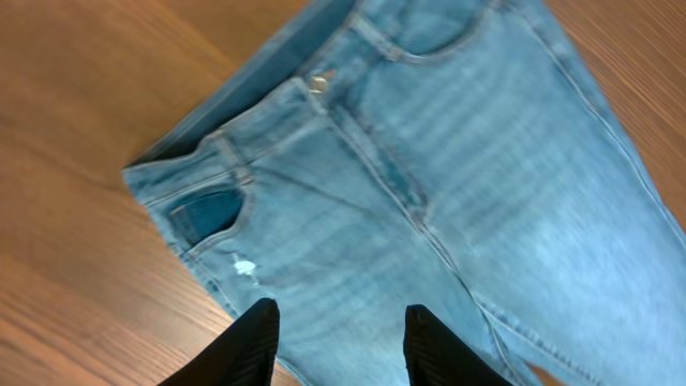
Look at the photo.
Follow the gripper's pointing line: does it get within 1 in of the jeans at (403, 169)?
Answer: No.
Could you estimate how far the jeans at (403, 169) is from the camera? [inches] A rough figure will do.
Answer: 14 in.
